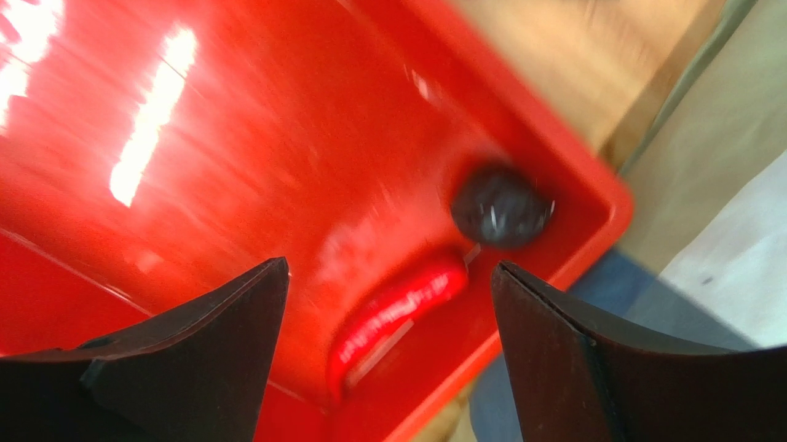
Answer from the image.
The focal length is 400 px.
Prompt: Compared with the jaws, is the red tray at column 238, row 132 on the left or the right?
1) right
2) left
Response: 2

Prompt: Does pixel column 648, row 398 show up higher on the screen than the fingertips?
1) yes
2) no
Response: 2

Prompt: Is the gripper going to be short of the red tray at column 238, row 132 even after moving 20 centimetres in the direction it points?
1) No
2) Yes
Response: 1

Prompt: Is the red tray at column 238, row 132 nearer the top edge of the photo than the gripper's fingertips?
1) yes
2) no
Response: 1

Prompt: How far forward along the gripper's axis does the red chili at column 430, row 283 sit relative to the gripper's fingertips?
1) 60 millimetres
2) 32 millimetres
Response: 1

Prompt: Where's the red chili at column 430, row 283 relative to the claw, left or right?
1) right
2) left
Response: 1

